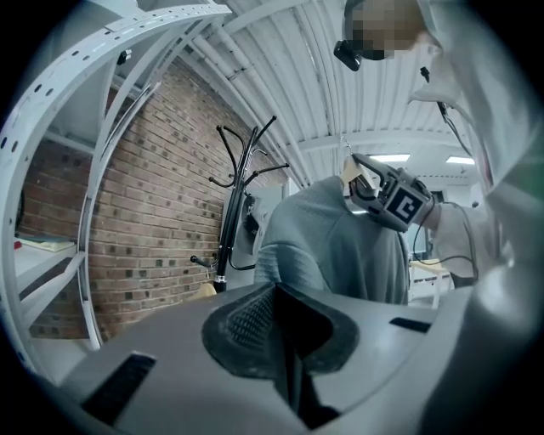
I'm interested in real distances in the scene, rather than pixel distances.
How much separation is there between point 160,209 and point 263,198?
64.7 centimetres

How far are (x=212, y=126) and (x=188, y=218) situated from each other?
844mm

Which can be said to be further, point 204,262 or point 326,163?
point 326,163

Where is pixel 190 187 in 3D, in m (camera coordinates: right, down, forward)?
(-0.578, -0.218, 0.804)

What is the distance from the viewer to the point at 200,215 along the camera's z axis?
2.860ft

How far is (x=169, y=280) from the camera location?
2.058 ft

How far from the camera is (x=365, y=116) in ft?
4.532

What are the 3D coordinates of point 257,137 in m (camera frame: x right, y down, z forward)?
(-0.079, -0.410, 0.582)

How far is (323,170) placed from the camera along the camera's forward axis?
9.791ft

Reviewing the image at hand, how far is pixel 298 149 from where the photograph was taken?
6.087ft

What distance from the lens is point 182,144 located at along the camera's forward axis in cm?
72.0

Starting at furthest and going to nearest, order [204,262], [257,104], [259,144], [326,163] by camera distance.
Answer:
[326,163] → [259,144] → [257,104] → [204,262]

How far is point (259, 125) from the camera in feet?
4.478

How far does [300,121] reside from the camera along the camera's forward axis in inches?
66.75

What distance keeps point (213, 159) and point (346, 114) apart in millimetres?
1944

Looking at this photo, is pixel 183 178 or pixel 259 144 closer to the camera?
pixel 183 178

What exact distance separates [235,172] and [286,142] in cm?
178.2

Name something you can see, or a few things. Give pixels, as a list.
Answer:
- garment [340, 255]
